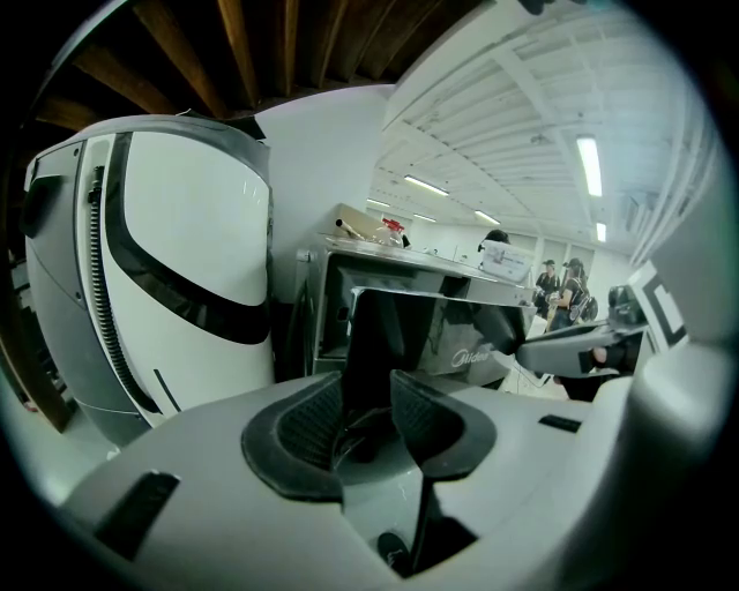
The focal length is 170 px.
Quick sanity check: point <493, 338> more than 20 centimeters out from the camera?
no
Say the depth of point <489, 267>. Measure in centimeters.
about 47.5 centimeters
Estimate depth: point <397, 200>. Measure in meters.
about 4.914 meters
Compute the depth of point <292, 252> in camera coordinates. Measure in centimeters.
about 146.3 centimeters
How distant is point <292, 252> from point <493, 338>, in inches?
about 62.7 inches
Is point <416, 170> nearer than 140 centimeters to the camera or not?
no
